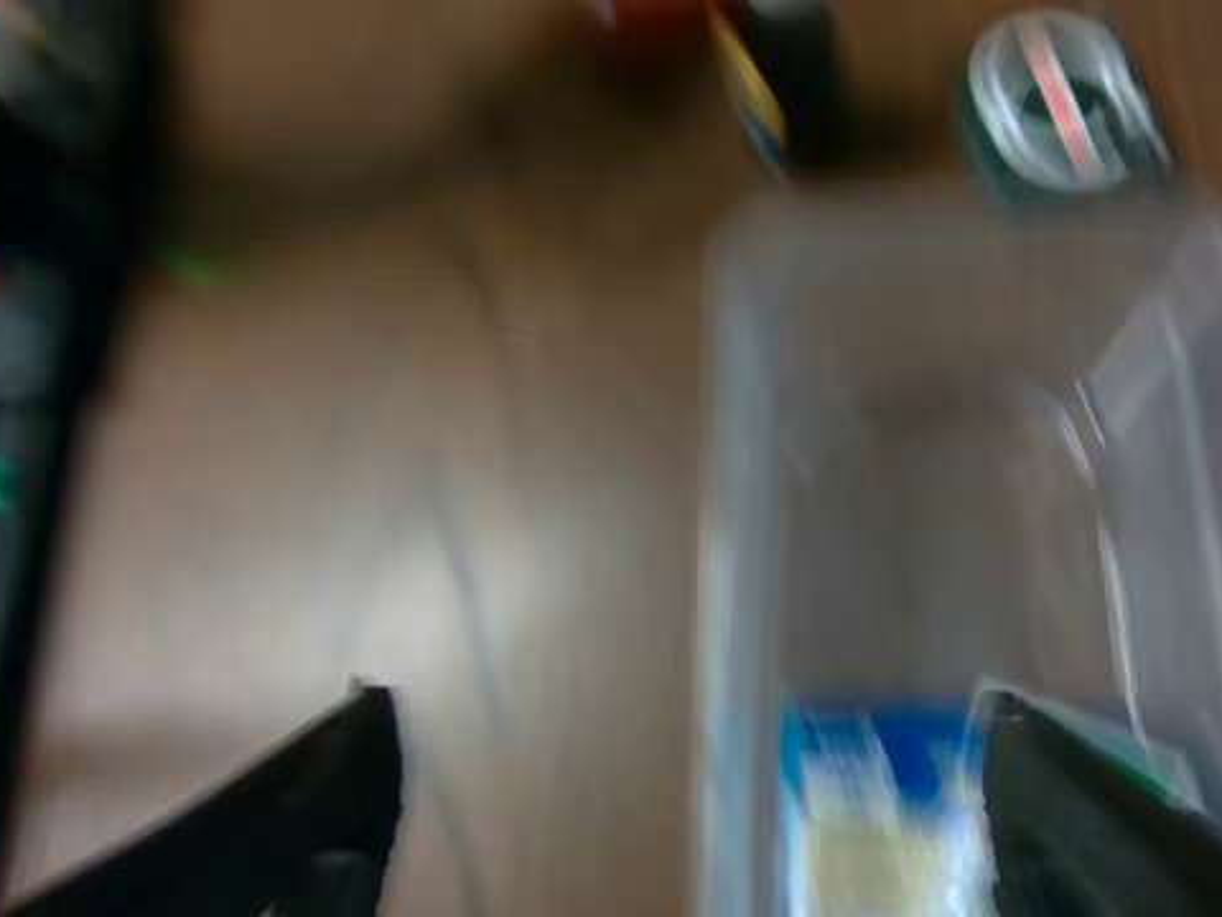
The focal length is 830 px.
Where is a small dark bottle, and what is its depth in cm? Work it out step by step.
Position in the image: (808, 92)
Opposite edges: (730, 96), (840, 72)
Apparent size = sqrt((840 - 730)**2 + (96 - 72)**2) = 113 px
Real size ~ 4.0 cm
Distance = focal length * real size / apparent size = 830 * 4.0 / 113 = 29.4 cm
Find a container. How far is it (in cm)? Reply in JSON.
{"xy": [1006, 510], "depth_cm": 28.5}
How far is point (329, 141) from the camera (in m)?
0.385
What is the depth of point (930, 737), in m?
0.239
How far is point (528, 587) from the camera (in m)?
0.307
